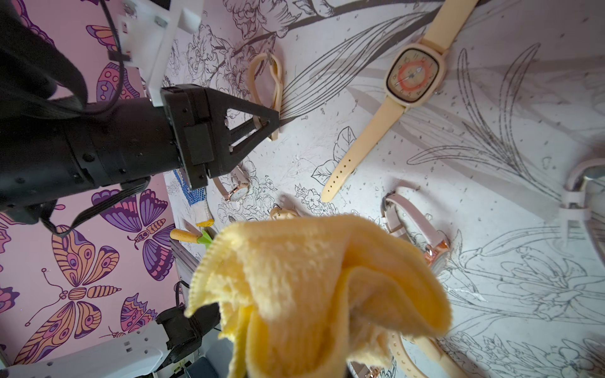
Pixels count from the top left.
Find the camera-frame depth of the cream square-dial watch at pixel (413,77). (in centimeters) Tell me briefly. 14.2 centimetres.
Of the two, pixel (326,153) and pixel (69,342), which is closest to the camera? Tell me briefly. Pixel (326,153), by the look of it.
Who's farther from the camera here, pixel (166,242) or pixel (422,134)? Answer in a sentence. That would be pixel (166,242).
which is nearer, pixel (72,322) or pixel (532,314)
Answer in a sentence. Pixel (532,314) is nearer the lens.
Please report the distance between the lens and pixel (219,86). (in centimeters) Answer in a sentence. It's about 30.2 centimetres away.
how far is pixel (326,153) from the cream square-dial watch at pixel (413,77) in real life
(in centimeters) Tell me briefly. Best guess: 9.2 centimetres.
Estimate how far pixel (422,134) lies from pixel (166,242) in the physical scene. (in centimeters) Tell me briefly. Approximately 78.0 centimetres.
